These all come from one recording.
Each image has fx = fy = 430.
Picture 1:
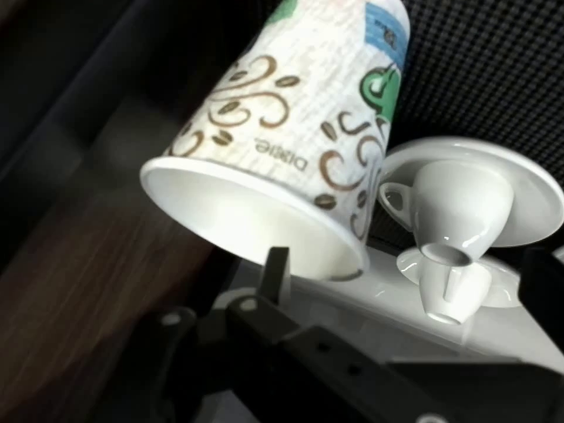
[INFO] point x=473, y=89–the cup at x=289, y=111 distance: 4.6 in
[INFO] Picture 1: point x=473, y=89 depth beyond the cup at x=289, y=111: 2.6 in
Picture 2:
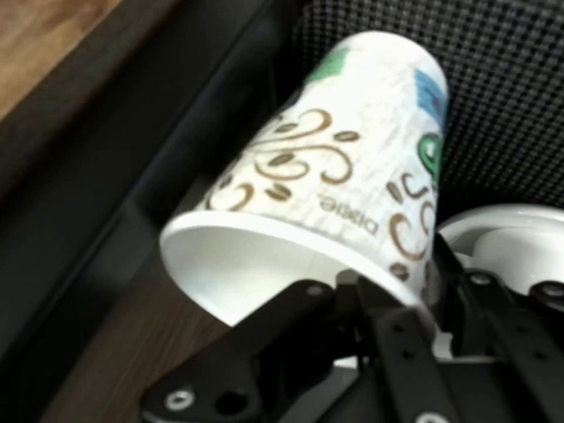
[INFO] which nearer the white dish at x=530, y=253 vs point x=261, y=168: point x=261, y=168
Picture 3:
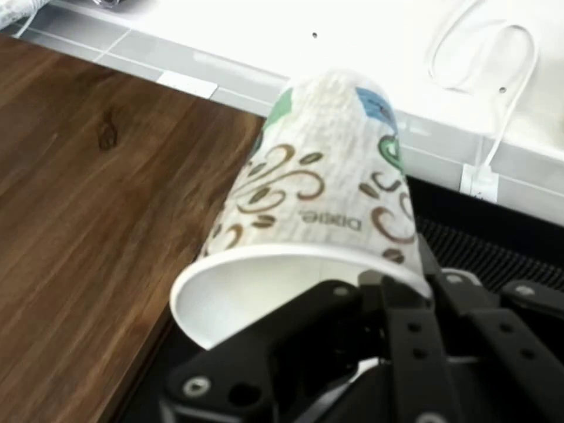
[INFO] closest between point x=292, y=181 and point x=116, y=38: point x=292, y=181
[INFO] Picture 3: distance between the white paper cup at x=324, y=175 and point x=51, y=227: 8.6 in
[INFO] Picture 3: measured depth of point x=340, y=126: 6.0 in
